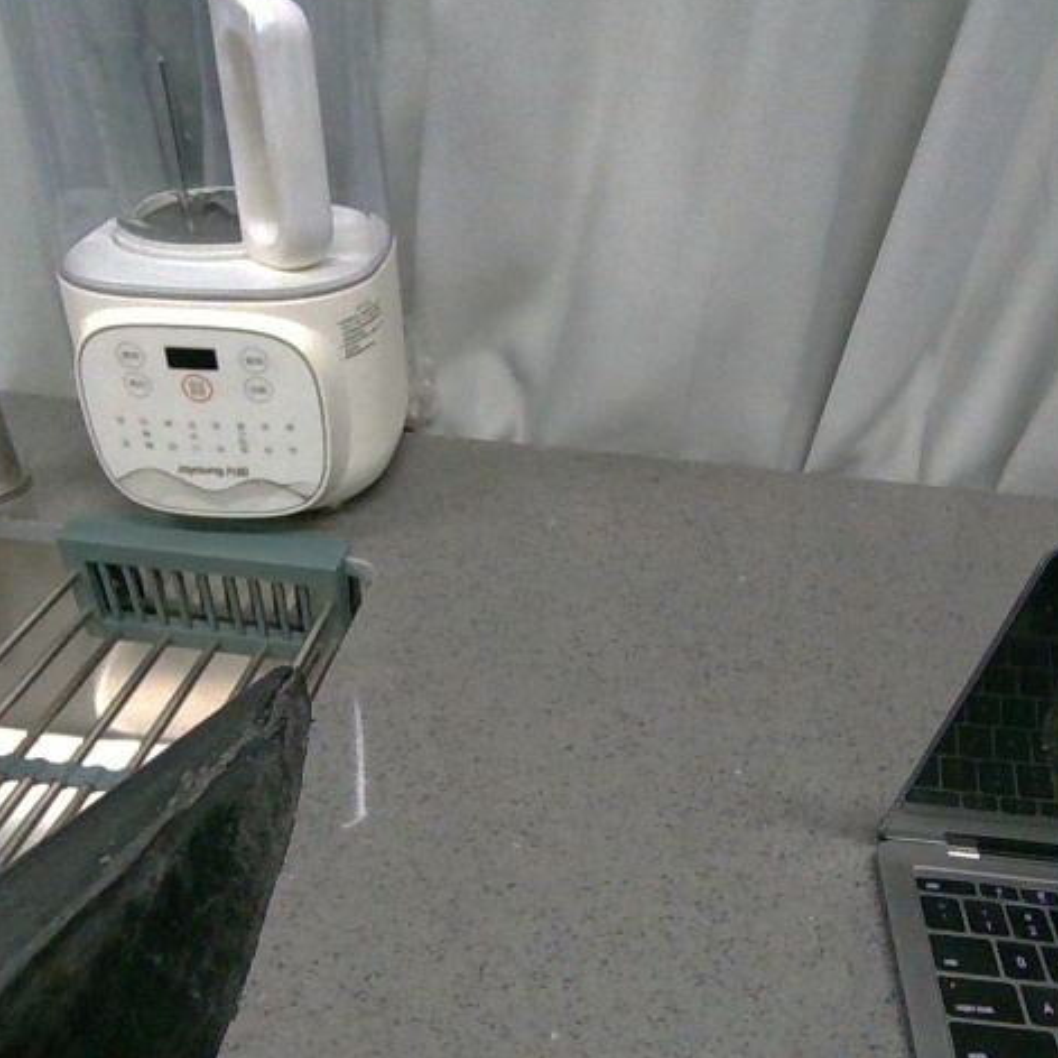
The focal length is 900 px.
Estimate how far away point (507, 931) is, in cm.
38.4
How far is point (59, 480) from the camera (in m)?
0.661
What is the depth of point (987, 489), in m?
0.737
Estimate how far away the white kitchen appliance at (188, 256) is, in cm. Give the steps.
Physical size ≈ 20.4 cm
Opposite edges: (61, 273), (388, 232)
Apparent size = √((388 - 61)² + (273 - 232)²) = 330 px
Distance = focal length × physical size / apparent size = 900 × 20.4 / 330 = 55.6 cm
